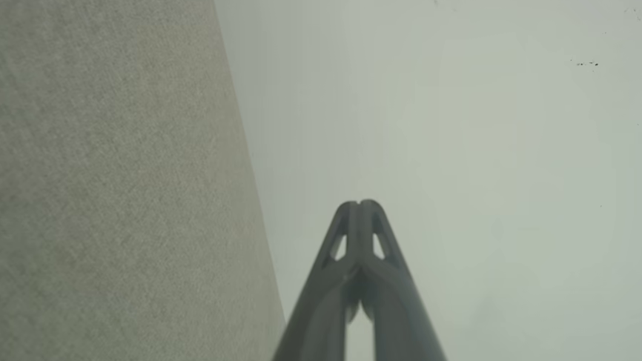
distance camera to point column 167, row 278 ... 25.5 cm.
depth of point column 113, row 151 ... 20.8 cm.
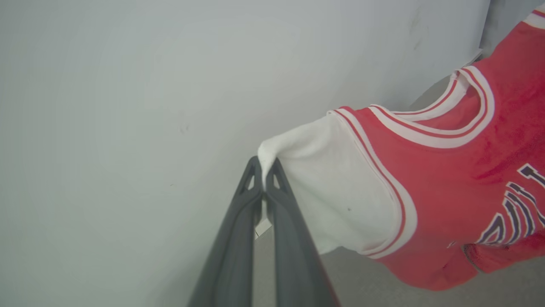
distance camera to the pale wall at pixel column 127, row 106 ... 35.9 cm.
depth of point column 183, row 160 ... 45.6 cm.
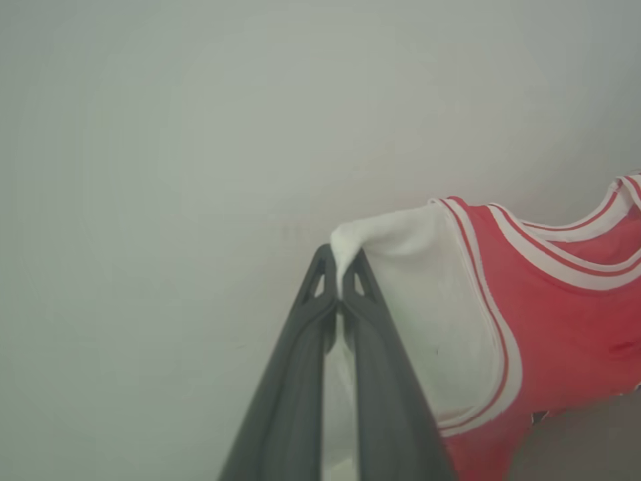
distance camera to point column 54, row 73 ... 24.7 cm.
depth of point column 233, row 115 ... 27.9 cm.
